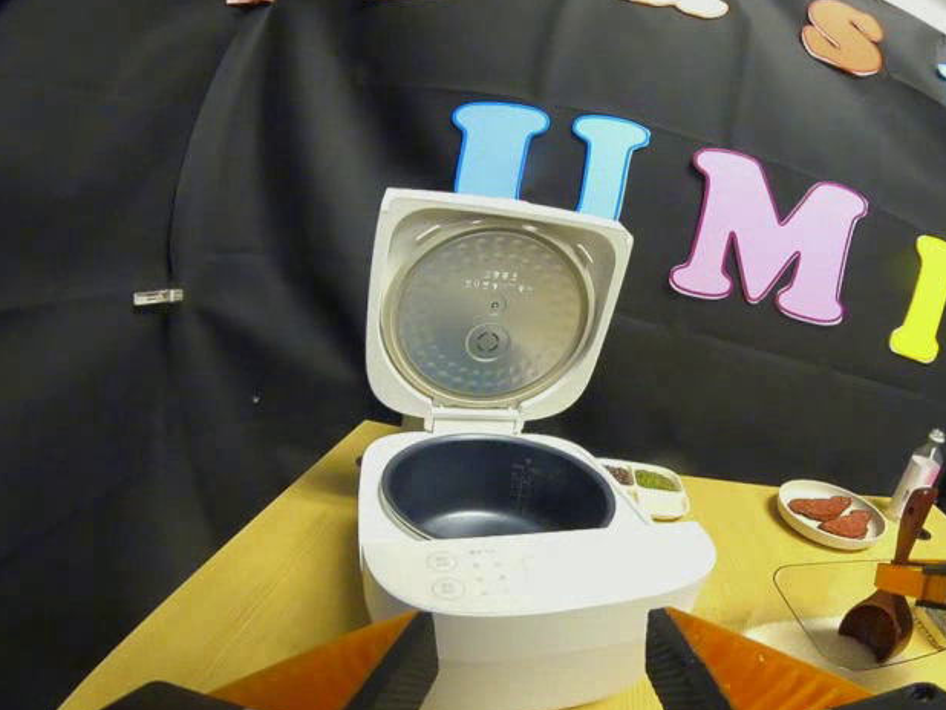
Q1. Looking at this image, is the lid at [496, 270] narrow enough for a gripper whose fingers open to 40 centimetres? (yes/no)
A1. yes

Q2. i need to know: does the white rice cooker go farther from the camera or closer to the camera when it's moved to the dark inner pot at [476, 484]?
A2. farther

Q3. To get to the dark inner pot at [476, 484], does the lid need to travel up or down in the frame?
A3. down

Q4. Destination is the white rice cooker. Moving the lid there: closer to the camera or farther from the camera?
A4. closer

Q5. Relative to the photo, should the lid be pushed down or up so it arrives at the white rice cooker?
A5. down

